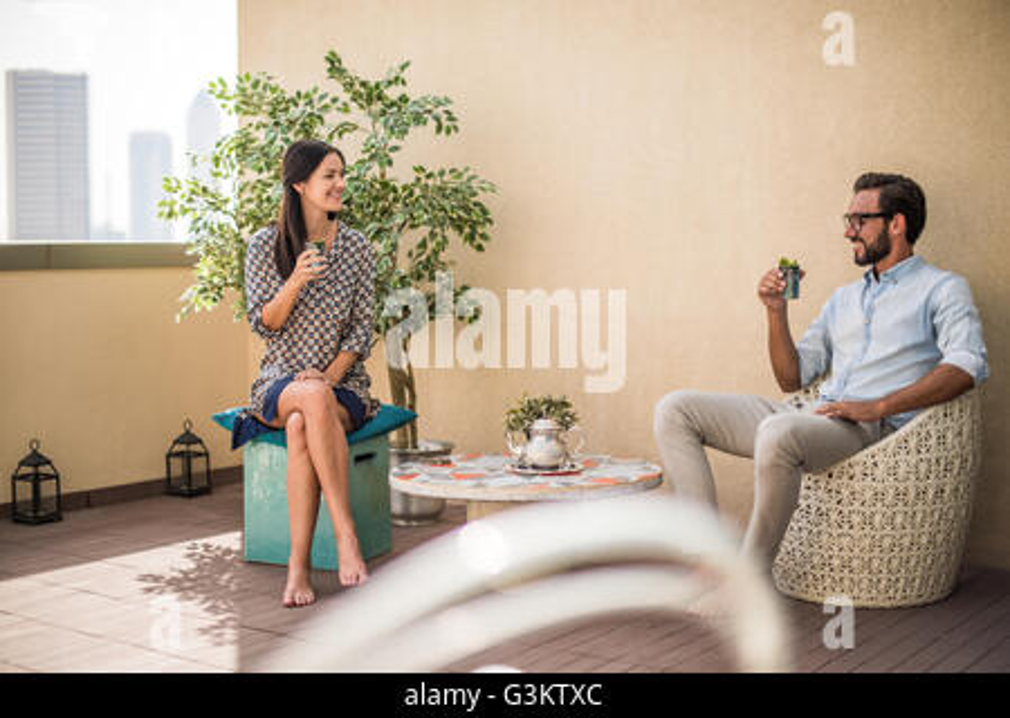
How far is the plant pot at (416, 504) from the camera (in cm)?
433.6
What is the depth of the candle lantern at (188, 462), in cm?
508.2
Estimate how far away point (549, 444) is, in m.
3.494
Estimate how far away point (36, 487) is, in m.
4.537
